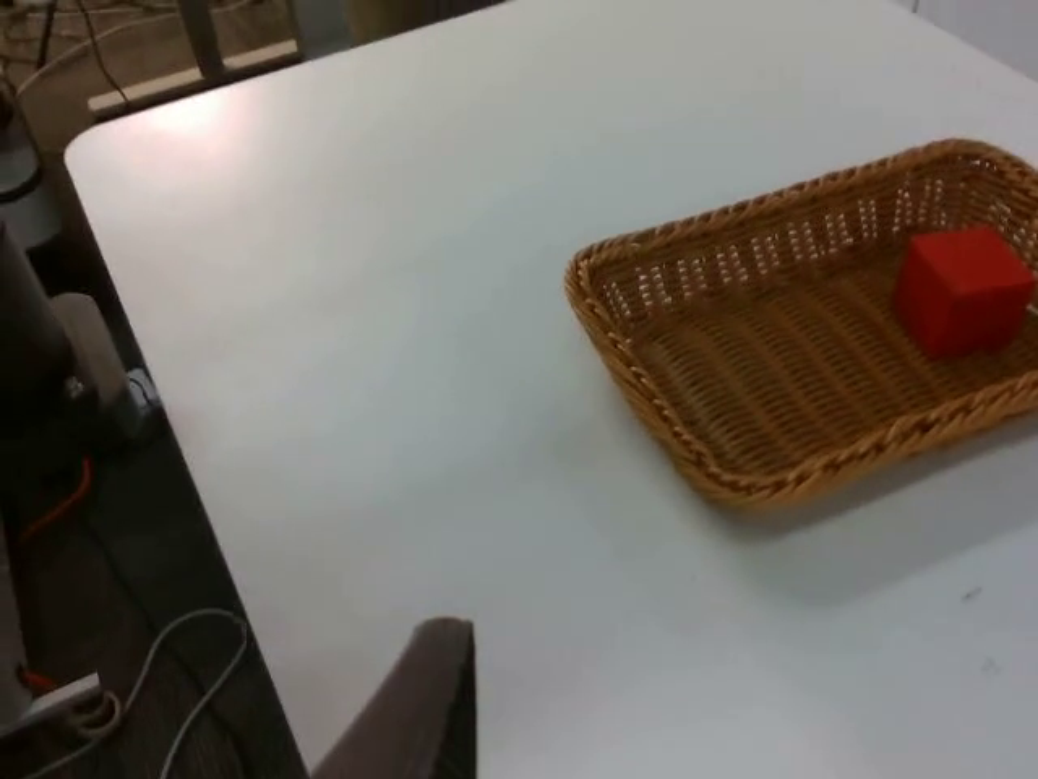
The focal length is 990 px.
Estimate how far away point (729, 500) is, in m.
0.46
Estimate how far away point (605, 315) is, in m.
0.53
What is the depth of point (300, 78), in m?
0.84
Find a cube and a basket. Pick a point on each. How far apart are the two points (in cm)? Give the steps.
Cube: at (965, 291), depth ≈ 53.0 cm
Basket: at (763, 365), depth ≈ 57.3 cm
Difference in the image plane ≈ 10.3 cm
Depth difference = 57.3 − 53.0 = 4.3 cm
Distance = √(difference in the image plane² + depth difference²) = √(10.3² + 4.3²) = 11.2 cm
